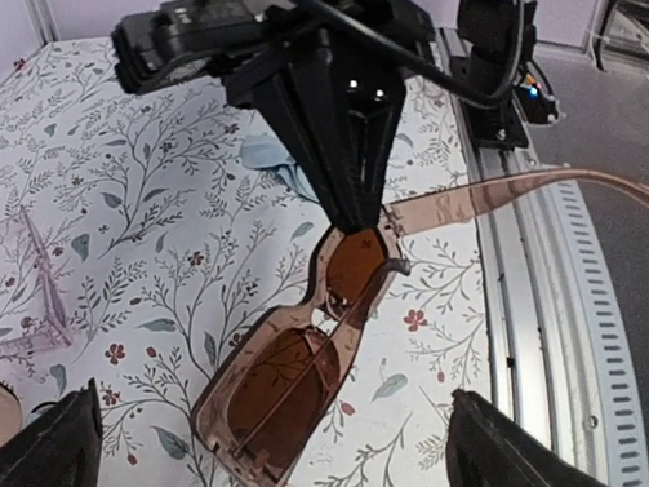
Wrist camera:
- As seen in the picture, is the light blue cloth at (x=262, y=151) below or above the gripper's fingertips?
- above
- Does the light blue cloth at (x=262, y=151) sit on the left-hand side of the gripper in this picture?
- yes
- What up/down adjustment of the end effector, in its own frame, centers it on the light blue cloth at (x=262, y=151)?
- 2.4 in down
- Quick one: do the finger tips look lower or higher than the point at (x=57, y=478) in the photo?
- higher
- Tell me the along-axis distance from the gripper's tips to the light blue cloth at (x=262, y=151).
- roughly 14.2 in
